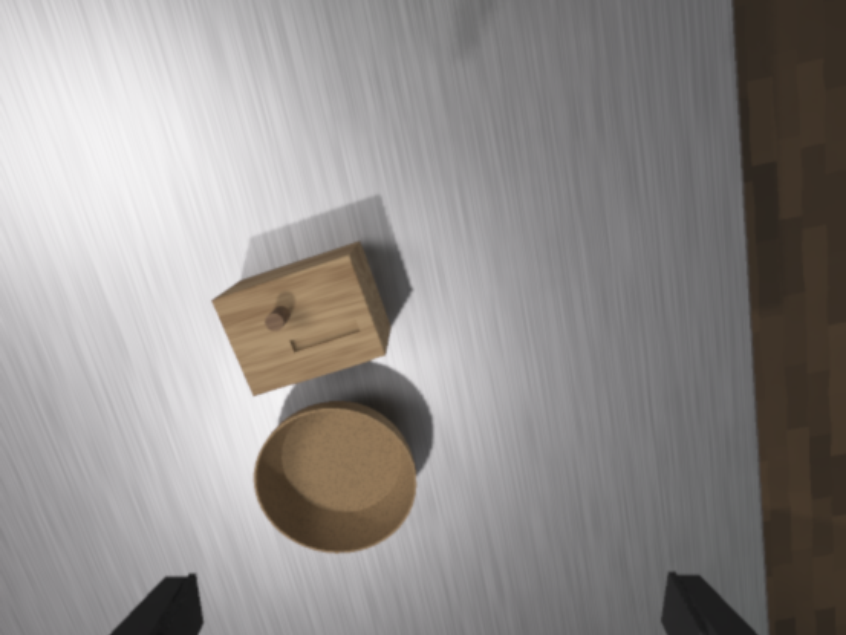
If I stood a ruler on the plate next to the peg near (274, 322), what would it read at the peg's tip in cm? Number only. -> 1.3
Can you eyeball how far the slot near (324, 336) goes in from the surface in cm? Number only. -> 0.3
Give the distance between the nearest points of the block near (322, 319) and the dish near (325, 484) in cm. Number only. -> 1.8
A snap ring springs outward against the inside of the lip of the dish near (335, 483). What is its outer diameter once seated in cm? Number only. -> 7.7
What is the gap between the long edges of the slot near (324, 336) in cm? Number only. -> 0.6
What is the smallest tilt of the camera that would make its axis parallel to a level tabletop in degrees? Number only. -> 75
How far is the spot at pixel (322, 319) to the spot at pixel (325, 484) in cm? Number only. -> 10.7
